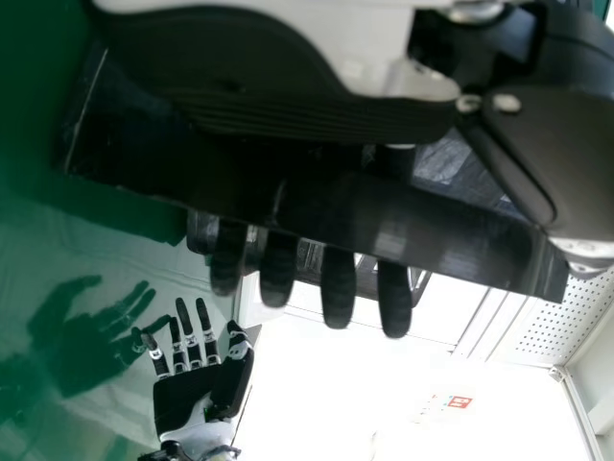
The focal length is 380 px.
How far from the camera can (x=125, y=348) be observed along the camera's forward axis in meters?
0.31

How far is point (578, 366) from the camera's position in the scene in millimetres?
771

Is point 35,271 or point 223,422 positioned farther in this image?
point 223,422

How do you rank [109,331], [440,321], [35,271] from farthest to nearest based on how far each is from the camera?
1. [440,321]
2. [109,331]
3. [35,271]

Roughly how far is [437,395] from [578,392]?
357 mm

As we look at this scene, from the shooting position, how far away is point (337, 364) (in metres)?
0.82

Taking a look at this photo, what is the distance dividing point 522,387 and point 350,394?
0.45 metres

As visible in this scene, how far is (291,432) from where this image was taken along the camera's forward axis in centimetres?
90.3

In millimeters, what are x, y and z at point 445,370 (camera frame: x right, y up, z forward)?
(309, -350, 805)

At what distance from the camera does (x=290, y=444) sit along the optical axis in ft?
2.91

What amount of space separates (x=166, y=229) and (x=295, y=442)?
0.81m

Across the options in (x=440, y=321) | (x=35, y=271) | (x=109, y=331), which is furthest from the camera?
(x=440, y=321)

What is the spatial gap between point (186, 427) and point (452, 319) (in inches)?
24.01

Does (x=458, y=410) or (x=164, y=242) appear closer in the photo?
(x=164, y=242)

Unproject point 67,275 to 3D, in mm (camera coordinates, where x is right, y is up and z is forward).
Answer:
(-157, -35, 208)

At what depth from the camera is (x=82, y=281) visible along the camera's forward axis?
0.744 ft

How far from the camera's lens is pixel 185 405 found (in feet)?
0.95

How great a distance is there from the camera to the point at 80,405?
0.818 ft

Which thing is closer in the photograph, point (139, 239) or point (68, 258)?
point (68, 258)

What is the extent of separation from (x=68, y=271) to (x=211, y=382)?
166 millimetres

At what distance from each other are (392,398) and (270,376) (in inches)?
12.04

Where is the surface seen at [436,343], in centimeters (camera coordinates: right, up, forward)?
(26.6, -26.6, 76.3)

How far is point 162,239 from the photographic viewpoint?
1.094 feet
